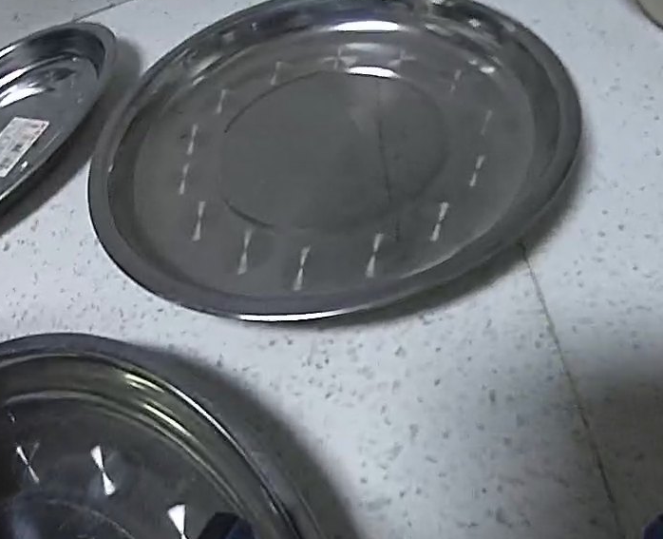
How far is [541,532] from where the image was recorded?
13.5 cm

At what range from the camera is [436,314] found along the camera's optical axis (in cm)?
17.8

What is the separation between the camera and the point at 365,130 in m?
0.230

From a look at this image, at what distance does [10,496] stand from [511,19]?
10.99 inches

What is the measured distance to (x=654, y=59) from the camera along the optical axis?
24.1cm

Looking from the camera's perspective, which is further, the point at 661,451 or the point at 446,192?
the point at 446,192

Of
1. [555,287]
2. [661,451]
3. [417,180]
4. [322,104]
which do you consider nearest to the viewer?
[661,451]

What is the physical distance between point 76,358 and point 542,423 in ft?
0.484

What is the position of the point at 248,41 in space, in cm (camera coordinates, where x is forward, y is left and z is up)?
(26.6, 4.5, 11.3)

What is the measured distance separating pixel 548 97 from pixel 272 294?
13.3cm

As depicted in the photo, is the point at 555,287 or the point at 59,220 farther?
the point at 59,220

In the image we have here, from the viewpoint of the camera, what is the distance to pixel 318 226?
0.669 ft

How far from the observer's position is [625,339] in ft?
0.530

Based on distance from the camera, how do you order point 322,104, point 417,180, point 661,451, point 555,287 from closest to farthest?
1. point 661,451
2. point 555,287
3. point 417,180
4. point 322,104

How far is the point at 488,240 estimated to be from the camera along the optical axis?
181mm

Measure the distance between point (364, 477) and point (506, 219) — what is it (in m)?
0.097

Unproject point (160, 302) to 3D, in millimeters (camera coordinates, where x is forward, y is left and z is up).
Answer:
(200, 62, -10)

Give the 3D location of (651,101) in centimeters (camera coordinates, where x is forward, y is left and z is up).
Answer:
(22.3, -14.0, 8.2)

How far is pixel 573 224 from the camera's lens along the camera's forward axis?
0.622 feet

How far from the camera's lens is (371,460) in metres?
0.155

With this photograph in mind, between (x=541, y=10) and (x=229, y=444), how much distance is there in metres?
0.263

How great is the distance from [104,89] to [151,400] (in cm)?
20.1

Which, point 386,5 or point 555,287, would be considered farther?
point 386,5
